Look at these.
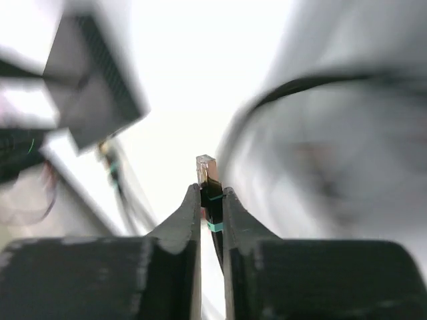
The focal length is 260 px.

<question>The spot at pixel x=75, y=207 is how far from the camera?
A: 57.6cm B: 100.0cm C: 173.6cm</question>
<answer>A</answer>
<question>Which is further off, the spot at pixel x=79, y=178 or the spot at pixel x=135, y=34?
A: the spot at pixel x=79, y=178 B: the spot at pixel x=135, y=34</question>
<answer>A</answer>
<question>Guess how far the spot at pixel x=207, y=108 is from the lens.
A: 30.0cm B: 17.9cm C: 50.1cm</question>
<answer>B</answer>
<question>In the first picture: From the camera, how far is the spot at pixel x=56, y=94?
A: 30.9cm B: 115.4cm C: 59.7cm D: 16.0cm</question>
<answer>A</answer>
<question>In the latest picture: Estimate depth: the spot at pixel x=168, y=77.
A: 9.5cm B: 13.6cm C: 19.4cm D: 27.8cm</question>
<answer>C</answer>
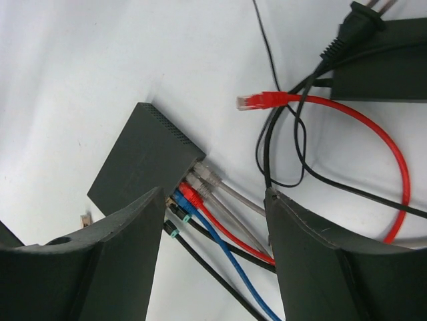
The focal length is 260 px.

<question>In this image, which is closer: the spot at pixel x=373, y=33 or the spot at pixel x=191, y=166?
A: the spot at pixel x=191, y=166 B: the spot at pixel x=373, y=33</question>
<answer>B</answer>
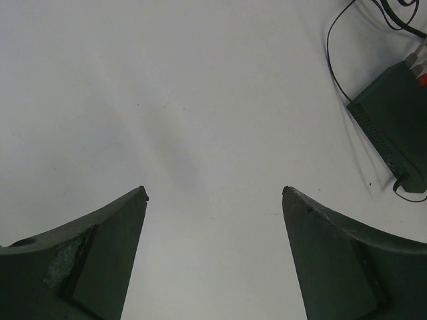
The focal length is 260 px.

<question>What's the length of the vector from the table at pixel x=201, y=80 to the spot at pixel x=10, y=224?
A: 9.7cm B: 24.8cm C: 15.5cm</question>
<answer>B</answer>
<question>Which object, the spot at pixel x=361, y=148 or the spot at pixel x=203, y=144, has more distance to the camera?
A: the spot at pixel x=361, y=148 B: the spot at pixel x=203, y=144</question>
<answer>A</answer>
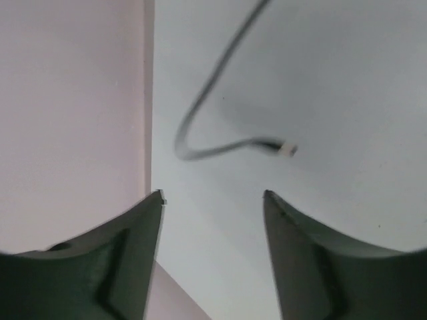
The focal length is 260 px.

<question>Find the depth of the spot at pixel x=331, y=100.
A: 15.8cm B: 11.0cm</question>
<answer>A</answer>
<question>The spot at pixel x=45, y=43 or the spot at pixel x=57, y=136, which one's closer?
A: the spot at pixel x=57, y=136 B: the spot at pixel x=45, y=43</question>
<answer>B</answer>
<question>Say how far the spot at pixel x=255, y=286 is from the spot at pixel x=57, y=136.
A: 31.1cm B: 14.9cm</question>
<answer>A</answer>
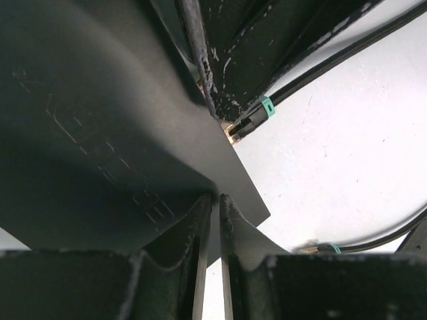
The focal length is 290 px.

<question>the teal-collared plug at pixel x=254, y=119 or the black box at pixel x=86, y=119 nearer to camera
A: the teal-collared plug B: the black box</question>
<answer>B</answer>
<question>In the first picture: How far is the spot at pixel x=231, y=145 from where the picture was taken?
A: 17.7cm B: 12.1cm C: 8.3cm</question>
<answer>A</answer>
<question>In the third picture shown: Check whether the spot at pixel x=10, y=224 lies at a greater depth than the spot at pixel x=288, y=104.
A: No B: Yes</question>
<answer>A</answer>
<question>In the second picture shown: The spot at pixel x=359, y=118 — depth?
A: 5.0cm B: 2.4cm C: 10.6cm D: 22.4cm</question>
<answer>D</answer>
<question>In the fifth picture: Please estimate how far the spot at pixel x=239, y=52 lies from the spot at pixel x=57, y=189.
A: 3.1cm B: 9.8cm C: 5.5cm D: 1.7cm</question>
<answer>B</answer>
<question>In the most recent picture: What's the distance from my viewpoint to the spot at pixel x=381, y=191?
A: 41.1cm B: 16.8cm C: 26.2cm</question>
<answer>C</answer>
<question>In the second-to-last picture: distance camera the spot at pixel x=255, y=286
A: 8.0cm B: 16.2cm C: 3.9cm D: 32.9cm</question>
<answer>D</answer>
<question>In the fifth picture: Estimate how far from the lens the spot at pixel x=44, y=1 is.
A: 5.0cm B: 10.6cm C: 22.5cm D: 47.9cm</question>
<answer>B</answer>
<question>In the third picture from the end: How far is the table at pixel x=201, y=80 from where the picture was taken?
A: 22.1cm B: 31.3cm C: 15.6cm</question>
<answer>B</answer>
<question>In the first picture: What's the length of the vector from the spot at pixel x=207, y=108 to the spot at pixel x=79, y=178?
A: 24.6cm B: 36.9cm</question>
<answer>B</answer>
